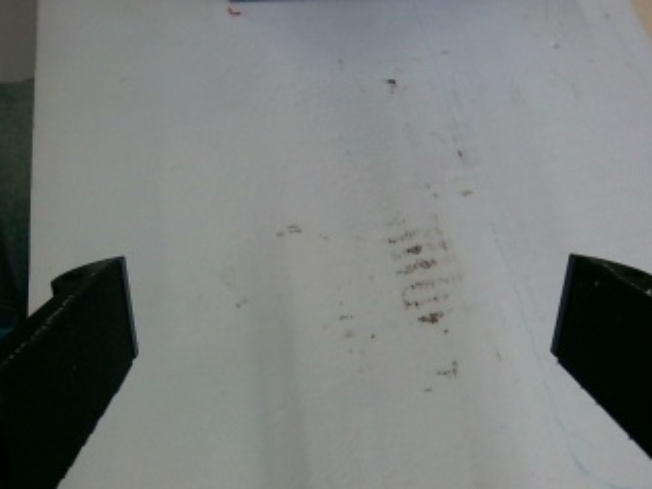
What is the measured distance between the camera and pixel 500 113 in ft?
1.15

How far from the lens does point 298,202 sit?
29.7 centimetres

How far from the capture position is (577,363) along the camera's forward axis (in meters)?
0.09

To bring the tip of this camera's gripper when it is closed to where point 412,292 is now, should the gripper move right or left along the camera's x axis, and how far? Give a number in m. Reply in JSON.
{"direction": "right", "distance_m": 0.054}

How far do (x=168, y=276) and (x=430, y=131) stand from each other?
214mm

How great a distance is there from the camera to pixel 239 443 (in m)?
0.24

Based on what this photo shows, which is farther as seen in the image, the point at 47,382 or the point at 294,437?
the point at 294,437

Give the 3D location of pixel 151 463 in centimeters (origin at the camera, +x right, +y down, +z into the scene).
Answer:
(-9.3, 11.7, 23.0)

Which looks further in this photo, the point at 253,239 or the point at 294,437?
the point at 253,239

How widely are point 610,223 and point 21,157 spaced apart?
1.539ft

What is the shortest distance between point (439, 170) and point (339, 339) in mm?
143

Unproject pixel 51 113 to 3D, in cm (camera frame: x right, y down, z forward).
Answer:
(-18.8, -9.0, 28.9)

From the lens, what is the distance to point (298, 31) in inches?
13.65

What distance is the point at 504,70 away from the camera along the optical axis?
367mm

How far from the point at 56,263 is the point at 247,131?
0.495 ft

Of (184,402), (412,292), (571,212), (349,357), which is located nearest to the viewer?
(184,402)

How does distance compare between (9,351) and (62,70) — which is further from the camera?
(62,70)

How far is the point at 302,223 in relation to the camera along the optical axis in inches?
11.51

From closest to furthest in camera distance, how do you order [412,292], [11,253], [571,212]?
[412,292]
[571,212]
[11,253]

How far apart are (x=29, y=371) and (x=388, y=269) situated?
0.801 feet

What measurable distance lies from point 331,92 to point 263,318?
0.18m

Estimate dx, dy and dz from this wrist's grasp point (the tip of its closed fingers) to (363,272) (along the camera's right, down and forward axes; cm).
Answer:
(2.3, 1.1, 17.5)

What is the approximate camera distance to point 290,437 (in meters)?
0.25

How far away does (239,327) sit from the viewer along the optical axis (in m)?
0.26

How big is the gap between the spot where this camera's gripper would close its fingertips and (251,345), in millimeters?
163

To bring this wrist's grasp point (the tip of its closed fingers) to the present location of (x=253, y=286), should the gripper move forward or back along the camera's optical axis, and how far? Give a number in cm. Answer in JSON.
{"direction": "forward", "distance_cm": 16.0}

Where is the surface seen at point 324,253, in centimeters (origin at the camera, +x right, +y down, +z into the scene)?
(-0.1, 0.6, 28.7)
